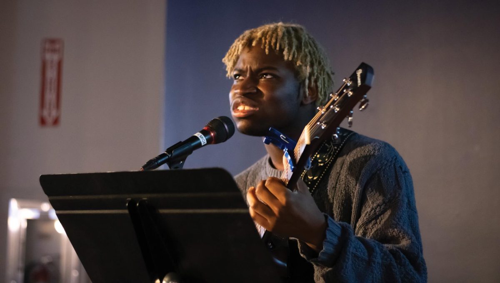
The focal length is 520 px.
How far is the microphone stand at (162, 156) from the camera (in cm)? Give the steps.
Endpoints: (139, 168), (181, 142)
Physical size ≈ 15.9 cm
Apparent size = √((181 - 139)² + (168 - 142)²) = 49 px
Depth = focal length × physical size / apparent size = 520 × 15.9 / 49 = 168.7 cm
